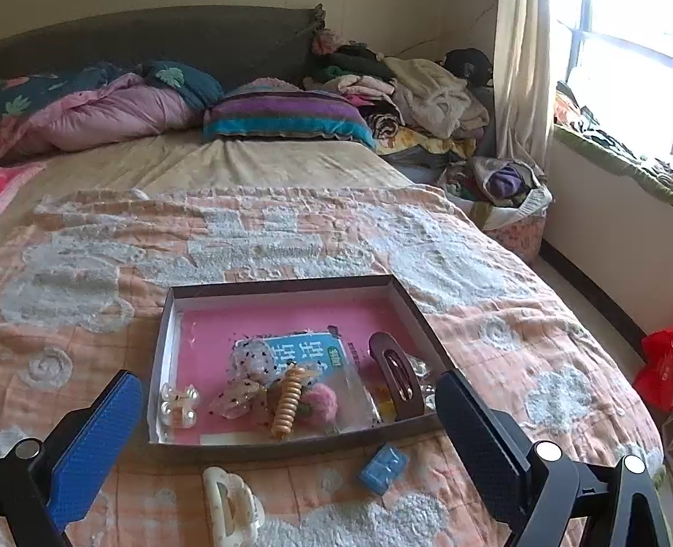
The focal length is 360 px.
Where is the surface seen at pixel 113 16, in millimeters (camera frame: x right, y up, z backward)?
(-1199, 1496, -1366)

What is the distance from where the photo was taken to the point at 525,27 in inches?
53.97

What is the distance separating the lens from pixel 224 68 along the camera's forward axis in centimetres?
167.5

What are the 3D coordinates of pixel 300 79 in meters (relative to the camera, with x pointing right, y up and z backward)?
(-0.178, 1.114, -1.860)

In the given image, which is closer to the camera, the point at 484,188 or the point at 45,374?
the point at 45,374

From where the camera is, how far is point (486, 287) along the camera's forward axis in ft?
1.875

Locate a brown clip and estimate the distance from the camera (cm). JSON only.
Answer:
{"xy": [395, 374], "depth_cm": 35.3}

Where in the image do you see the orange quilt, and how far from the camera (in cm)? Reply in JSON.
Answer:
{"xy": [492, 313], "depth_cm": 50.7}

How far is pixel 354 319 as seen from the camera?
467 mm

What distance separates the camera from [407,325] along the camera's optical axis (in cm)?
46.2

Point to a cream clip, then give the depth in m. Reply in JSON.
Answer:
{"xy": [229, 512], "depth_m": 0.221}

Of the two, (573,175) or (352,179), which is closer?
(352,179)

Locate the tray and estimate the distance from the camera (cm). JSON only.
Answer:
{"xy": [281, 283], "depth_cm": 46.2}

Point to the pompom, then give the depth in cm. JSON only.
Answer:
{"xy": [322, 402], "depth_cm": 31.3}

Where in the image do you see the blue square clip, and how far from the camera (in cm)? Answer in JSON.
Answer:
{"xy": [381, 468], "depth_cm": 28.1}

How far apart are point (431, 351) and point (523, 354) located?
6.40 inches

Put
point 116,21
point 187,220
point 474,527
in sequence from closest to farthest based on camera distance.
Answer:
point 474,527
point 187,220
point 116,21

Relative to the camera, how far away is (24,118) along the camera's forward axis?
77.8 cm

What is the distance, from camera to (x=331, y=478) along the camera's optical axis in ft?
0.936

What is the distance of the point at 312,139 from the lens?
1.249 metres

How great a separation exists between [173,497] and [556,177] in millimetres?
2004

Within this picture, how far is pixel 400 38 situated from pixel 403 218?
76.50 inches

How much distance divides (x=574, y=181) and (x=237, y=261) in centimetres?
174.3
